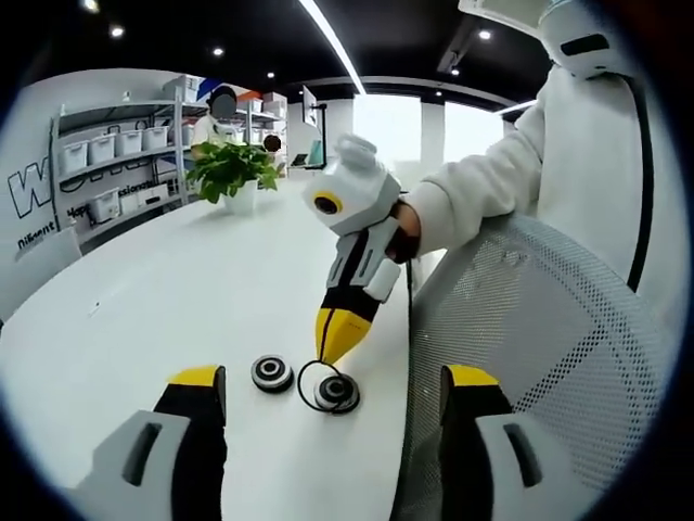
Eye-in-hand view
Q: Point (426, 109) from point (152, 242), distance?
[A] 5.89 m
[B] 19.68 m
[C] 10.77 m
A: [A] 5.89 m
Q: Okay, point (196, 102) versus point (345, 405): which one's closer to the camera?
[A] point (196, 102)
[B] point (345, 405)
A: [B] point (345, 405)
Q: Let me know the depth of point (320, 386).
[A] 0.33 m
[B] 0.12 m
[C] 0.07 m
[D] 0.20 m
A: [D] 0.20 m
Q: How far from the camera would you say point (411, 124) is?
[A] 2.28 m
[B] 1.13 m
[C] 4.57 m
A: [C] 4.57 m
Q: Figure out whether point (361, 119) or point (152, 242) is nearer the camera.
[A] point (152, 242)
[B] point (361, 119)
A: [A] point (152, 242)
